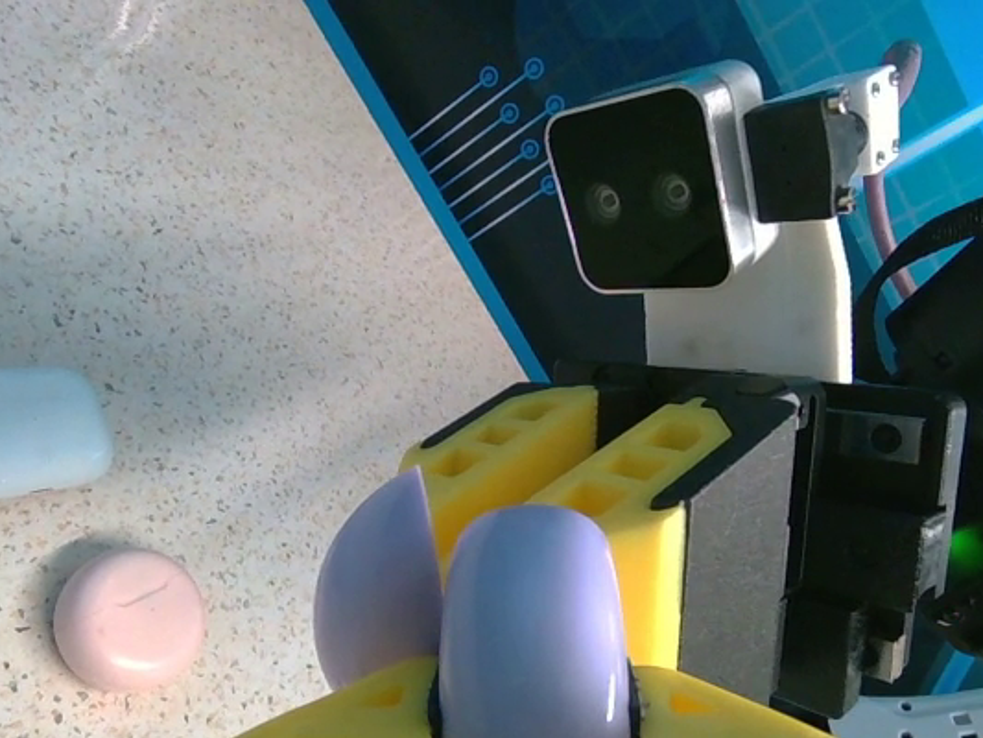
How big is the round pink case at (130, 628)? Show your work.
Real span ~ 4.7 cm
Endpoints: (130, 548), (130, 690)
Span in pixels = 690 - 548 = 142 px
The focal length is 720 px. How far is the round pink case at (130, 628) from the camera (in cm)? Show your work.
Depth = focal length * real span / span in pixels = 720 * 4.7 / 142 = 23.8 cm
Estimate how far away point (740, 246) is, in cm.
14.6
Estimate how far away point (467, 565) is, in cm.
7.7
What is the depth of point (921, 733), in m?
0.377
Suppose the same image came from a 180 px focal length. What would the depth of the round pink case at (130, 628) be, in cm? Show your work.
Depth = focal length * real span / span in pixels = 180 * 4.7 / 142 = 6.0 cm
